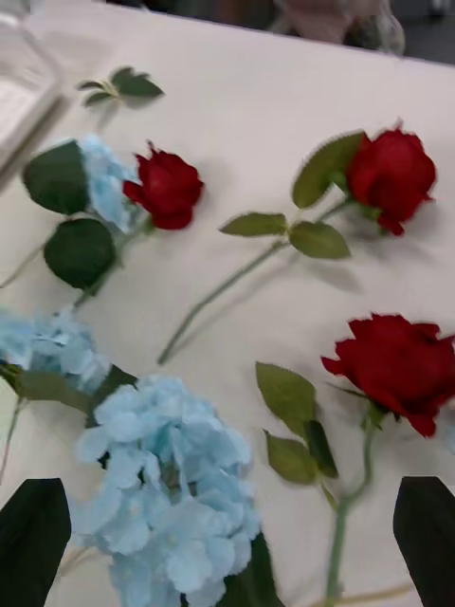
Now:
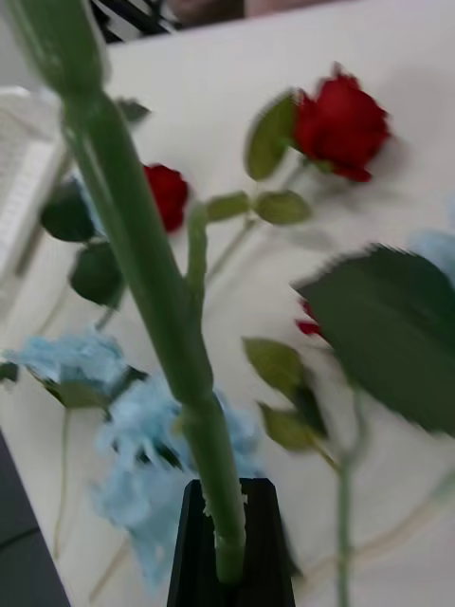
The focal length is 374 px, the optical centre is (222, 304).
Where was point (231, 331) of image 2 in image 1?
[233, 349]
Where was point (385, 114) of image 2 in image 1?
[435, 179]
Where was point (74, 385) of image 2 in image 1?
[47, 377]
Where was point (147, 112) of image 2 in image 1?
[160, 93]
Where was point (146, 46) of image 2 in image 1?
[168, 25]
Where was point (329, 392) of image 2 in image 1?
[335, 430]
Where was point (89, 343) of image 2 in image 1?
[66, 331]
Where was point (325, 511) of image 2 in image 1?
[316, 548]
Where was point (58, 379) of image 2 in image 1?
[27, 367]
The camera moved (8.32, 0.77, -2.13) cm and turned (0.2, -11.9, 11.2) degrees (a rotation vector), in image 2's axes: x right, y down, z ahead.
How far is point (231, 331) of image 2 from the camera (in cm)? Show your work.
Same point in image 1: (233, 349)
Lens distortion: small
With the camera's turn undone = (233, 349) rotated by (-0.2, 11.9, -11.2) degrees = (321, 341)
Disparity in x = 321 - 231 = 90 px
Pixels from centre = 321 - 222 = 99 px
Depth = (focal length * move right - pixels from centre * move ahead) / disparity = (374 * 8.32 - 99 * (-2.13)) / 90 = (3111.68 - (-210.87)) / 90 = 3322.55 / 90 = 36.9 cm
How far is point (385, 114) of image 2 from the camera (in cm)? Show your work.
Same point in image 1: (435, 179)
Lens distortion: small
With the camera's turn undone = (435, 179) rotated by (-0.2, 11.9, -11.2) degrees = (518, 109)
Disparity in x = 518 - 385 = 133 px
Pixels from centre = 518 - 222 = 296 px
Depth = (focal length * move right - pixels from centre * move ahead) / disparity = (374 * 8.32 - 296 * (-2.13)) / 133 = (3111.68 - (-630.48)) / 133 = 3742.16 / 133 = 28.1 cm
